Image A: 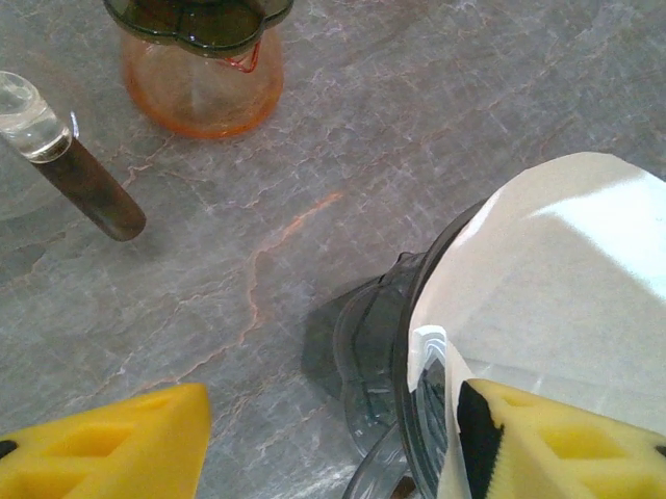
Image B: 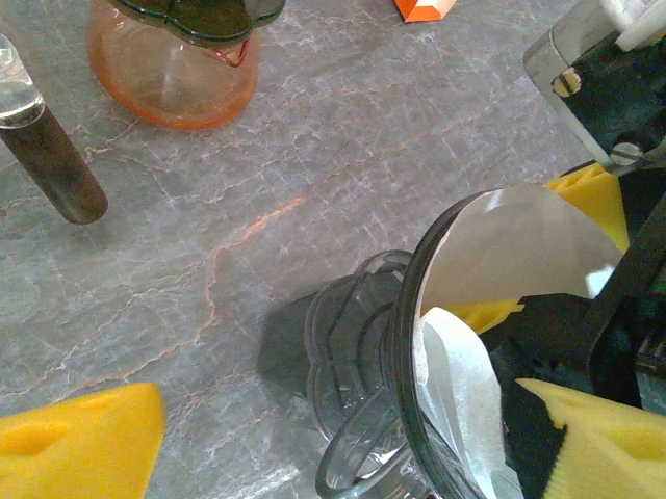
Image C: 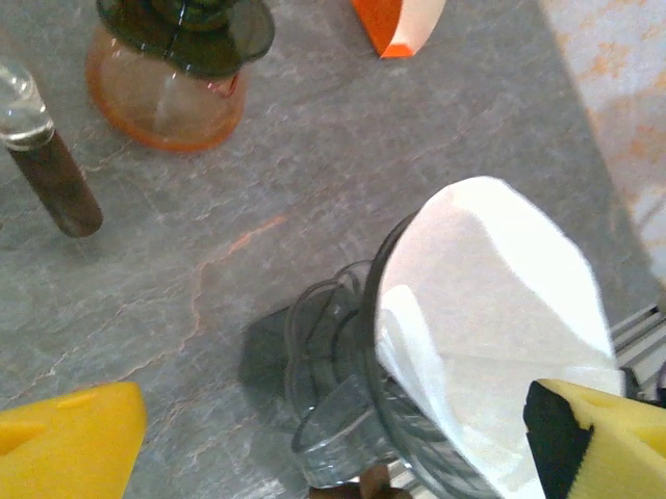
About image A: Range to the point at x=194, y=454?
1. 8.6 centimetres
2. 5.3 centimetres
1. 8.6 centimetres

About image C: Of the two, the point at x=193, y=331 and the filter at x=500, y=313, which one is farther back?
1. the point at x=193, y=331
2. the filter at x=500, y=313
1. the point at x=193, y=331

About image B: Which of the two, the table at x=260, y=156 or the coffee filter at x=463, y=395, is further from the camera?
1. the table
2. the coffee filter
1. the table

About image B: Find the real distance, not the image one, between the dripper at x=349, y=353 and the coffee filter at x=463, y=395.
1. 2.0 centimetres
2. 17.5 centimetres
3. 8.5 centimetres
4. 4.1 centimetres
3. 8.5 centimetres

